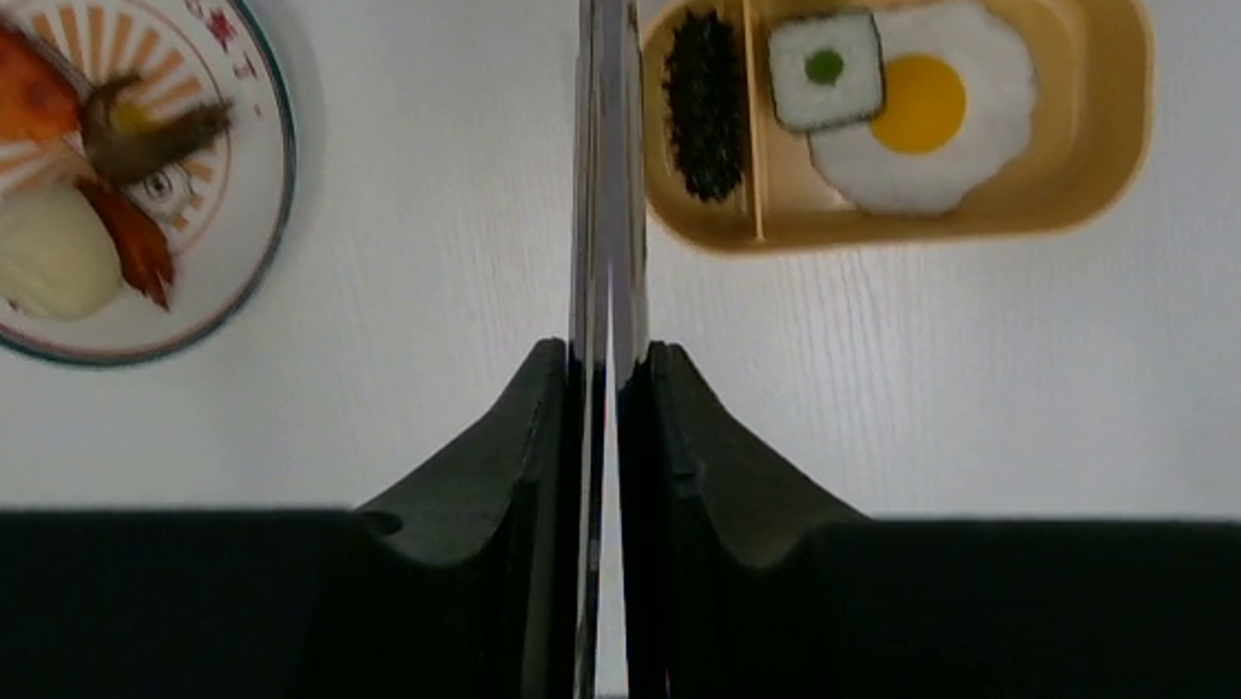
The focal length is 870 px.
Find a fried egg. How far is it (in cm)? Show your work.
Pixel: (919, 109)
Edge pixels: (881, 213), (987, 8)
Apparent span = sqrt((987 - 881)^2 + (213 - 8)^2) = 231 px
Physical span ≈ 8.9 cm
Depth = focal length * physical span / apparent span = 870 * 8.9 / 231 = 33.5 cm
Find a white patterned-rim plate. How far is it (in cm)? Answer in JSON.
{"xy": [228, 3], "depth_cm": 34.4}
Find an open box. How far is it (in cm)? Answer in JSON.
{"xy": [1113, 47], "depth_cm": 32.3}
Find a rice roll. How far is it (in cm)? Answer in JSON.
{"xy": [826, 69], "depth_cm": 32.3}
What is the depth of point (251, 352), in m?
0.40
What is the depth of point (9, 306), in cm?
37.8
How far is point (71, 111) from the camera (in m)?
0.36
